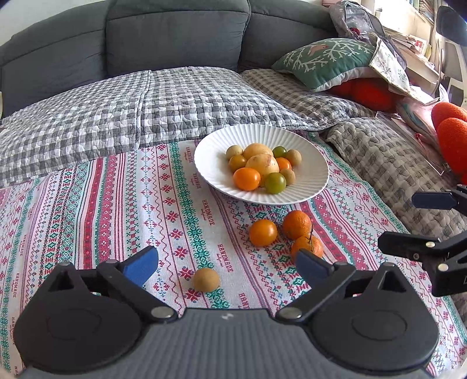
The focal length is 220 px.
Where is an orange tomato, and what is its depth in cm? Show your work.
Position in the image: (247, 179)
Edge pixels: (233, 179), (260, 179)
Size in pixels = 260 − 233 = 27 px
Actual size ≈ 3.6 cm
Distance = focal length × actual size / size in pixels = 220 × 3.6 / 27 = 29.3 cm
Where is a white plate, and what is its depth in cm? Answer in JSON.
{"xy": [312, 174], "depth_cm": 32.2}
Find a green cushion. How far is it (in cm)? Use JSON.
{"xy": [325, 63], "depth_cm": 47.4}
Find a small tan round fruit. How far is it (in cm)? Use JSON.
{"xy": [205, 280], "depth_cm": 21.0}
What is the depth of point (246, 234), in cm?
27.8
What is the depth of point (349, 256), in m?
0.247
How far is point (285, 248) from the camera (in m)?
0.263
